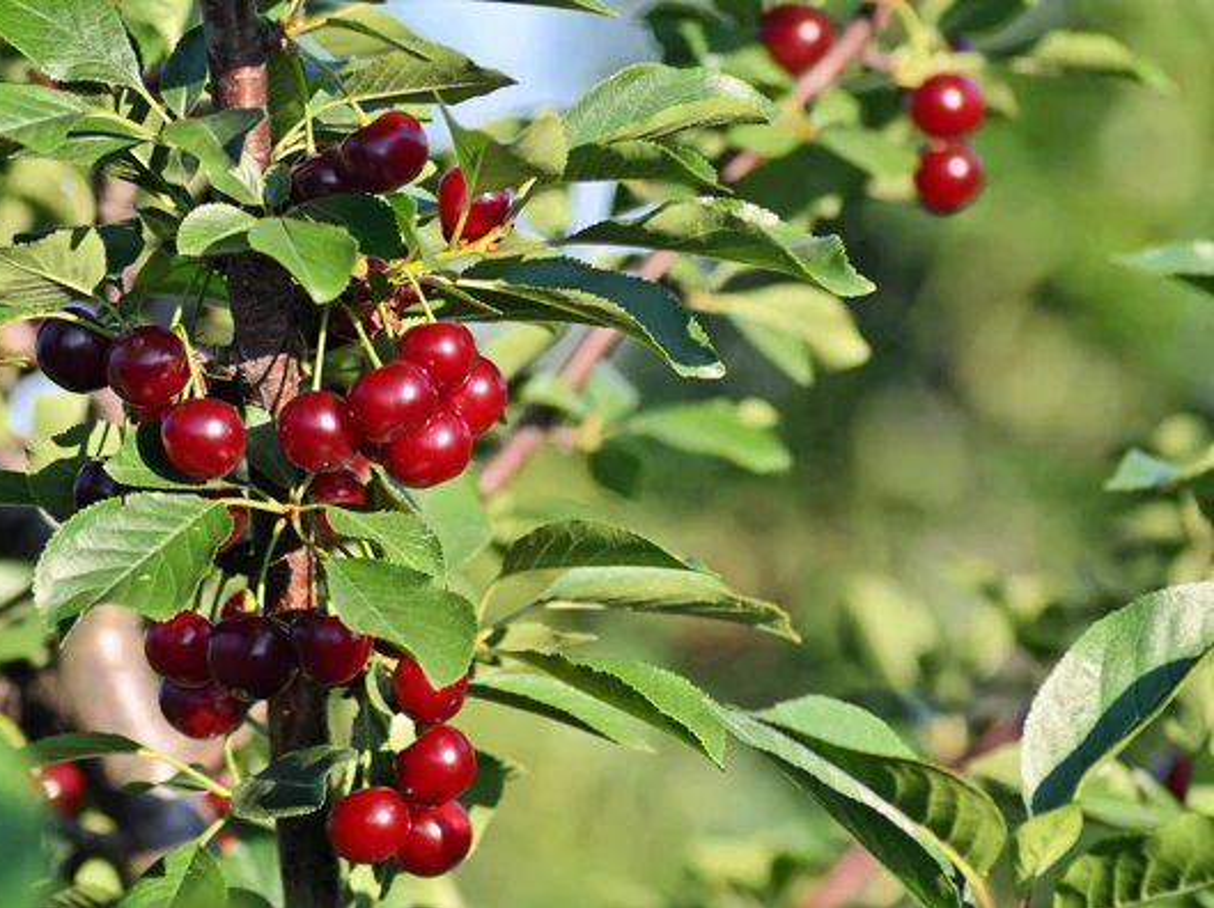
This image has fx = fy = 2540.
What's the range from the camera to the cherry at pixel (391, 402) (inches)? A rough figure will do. Roughly 20in.
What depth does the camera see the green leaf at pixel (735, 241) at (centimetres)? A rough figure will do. I'd say 52cm.
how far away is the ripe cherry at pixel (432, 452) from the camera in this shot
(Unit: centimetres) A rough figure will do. About 54cm.
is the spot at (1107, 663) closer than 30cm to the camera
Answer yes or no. no
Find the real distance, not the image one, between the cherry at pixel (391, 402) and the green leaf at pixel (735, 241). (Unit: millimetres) Roughly 77mm.
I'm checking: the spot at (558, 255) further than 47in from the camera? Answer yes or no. no
